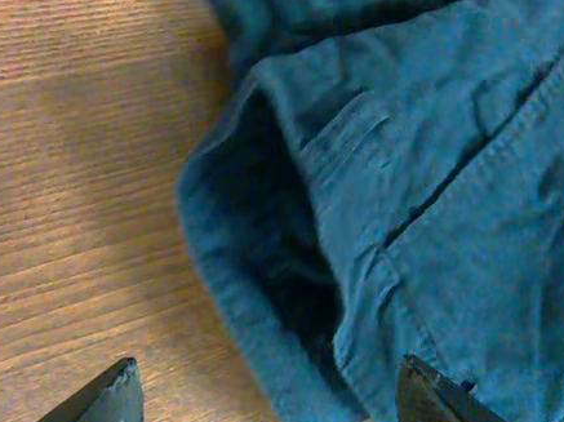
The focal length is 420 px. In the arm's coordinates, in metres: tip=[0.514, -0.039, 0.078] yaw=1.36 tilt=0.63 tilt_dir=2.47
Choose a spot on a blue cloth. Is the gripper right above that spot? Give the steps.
Blue cloth: pixel (433, 180)
Spot straight below the gripper: (206, 328)
Error right in the image ~ 0.116 m
Error up in the image ~ 0.072 m
Image right, in the arm's axes = (cos(yaw), sin(yaw)) = (cos(1.36), sin(1.36)) = (0.209, 0.978)
Image up, in the arm's axes = (-sin(yaw), cos(yaw)) = (-0.978, 0.209)
Move = error right * image right + error up * image up = 0.116 * (0.209, 0.978) + 0.072 * (-0.978, 0.209) = (-0.046, 0.128) m
Goal = tip + move = (0.514, -0.039) + (-0.046, 0.128) = (0.468, 0.089) m
Length of the move = sqrt((-0.046)**2 + 0.128**2) = 0.136 m
Lined up (within 0.02 m)? 0.136 >= 0.02, so no
